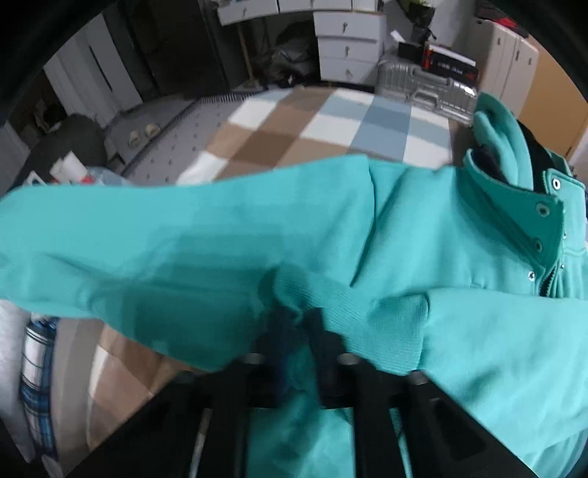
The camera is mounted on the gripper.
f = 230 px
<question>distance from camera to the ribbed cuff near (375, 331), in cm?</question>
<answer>Approximately 11.3 cm.</answer>
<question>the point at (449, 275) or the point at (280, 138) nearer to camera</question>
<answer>the point at (449, 275)</answer>
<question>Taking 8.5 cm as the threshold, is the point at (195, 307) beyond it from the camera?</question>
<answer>yep</answer>
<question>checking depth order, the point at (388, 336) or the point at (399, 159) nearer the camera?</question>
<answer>That would be the point at (388, 336).</answer>
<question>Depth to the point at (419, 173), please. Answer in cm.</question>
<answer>Roughly 16.7 cm from the viewpoint.</answer>
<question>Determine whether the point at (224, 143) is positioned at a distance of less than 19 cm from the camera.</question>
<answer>nope</answer>
